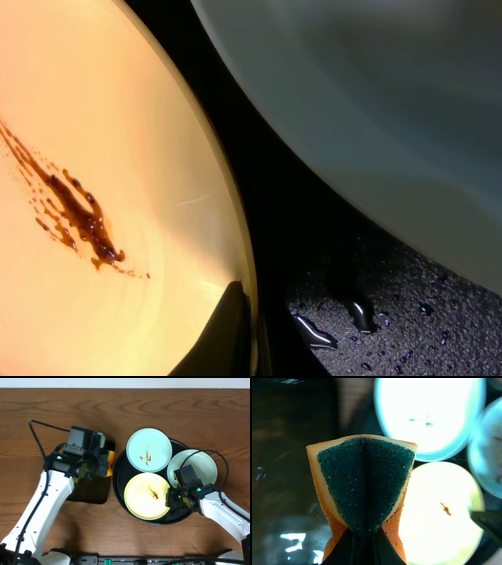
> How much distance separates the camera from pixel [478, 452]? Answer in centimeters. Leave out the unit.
31.4
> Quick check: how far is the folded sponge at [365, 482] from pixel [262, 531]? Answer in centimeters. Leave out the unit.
20.2
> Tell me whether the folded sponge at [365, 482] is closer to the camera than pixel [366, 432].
Yes.
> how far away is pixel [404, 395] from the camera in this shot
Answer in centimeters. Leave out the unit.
25.5
